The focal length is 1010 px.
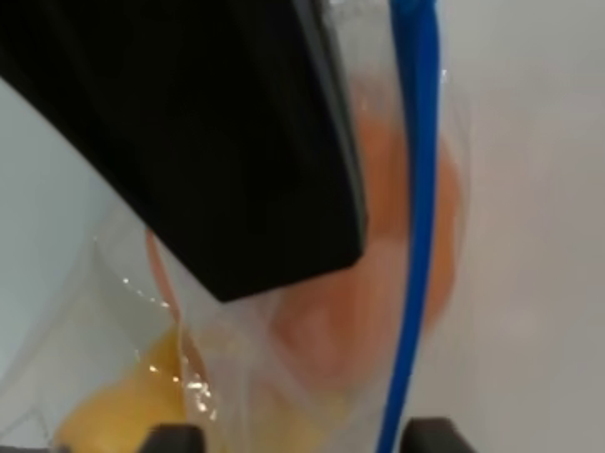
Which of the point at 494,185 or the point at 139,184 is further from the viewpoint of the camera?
the point at 494,185

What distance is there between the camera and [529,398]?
276 millimetres

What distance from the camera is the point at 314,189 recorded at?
132 millimetres

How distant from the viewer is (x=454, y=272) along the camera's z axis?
29.0 centimetres

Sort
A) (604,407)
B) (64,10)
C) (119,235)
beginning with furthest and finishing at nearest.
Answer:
(119,235), (604,407), (64,10)

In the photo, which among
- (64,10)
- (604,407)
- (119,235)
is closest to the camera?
(64,10)

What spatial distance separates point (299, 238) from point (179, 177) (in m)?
0.02

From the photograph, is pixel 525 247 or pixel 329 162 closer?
pixel 329 162

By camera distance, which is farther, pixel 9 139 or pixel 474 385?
pixel 9 139

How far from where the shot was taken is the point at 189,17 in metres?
0.11

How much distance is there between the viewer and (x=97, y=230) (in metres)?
0.37

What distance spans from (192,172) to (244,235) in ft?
0.04

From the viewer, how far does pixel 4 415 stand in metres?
0.40

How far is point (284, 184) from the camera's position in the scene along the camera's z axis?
0.428 feet

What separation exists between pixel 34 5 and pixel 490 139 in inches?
7.55

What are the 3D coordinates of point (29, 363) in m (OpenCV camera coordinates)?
(-0.106, 0.054, 0.391)

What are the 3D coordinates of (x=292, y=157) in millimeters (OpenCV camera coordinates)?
(-1, -9, 128)

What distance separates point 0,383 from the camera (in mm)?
398

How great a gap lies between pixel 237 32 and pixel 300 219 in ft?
0.10

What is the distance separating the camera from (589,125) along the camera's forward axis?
0.871 feet

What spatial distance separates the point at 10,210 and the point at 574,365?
228 mm

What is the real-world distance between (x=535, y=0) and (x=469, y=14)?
2.0 centimetres

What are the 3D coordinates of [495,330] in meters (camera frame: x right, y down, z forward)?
(0.053, 0.029, 0.282)
